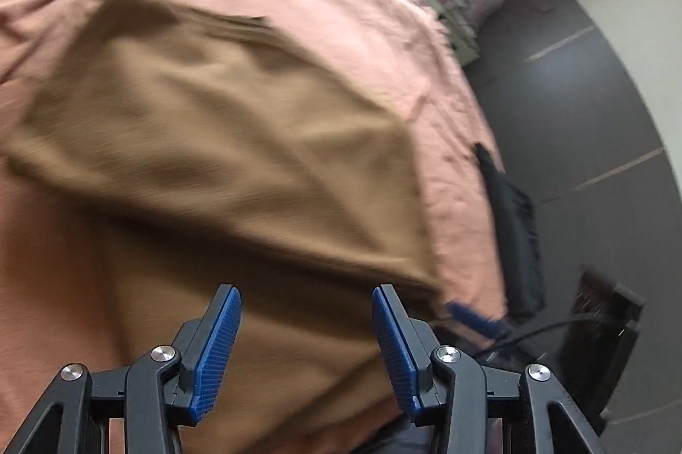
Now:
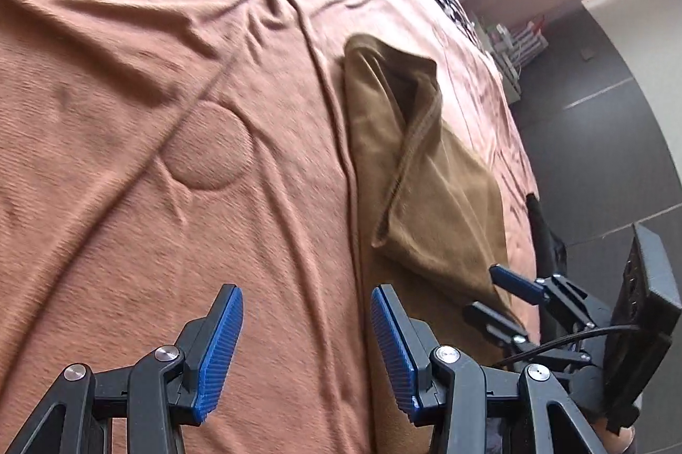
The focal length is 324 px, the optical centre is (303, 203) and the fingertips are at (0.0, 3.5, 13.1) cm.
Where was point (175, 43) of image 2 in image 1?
out of view
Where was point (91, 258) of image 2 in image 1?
out of view
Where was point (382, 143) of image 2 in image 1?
[187, 93]
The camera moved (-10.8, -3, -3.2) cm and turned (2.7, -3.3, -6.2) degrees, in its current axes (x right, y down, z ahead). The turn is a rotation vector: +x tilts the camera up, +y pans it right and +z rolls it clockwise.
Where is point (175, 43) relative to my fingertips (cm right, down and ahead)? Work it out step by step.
Same point in image 1: out of view, so can't triangulate
Depth ≈ 16.6 cm
Right of the camera ≈ -7.7 cm
Down from the camera ≈ -9.7 cm
From the fingertips = (right, down, depth) - fingertips = (-7.7, -9.7, 16.6) - (0.0, 3.5, 13.1) = (-7.7, -13.2, 3.5) cm
Would the fingertips close on that exact spot? no
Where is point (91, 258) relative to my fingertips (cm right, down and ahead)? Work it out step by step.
Same point in image 1: out of view, so can't triangulate
Depth ≈ 11.1 cm
Right of the camera ≈ -8.8 cm
Down from the camera ≈ 2.2 cm
From the fingertips = (right, down, depth) - fingertips = (-8.8, 2.2, 11.1) - (0.0, 3.5, 13.1) = (-8.8, -1.3, -2.0) cm
Would the fingertips close on that exact spot? no
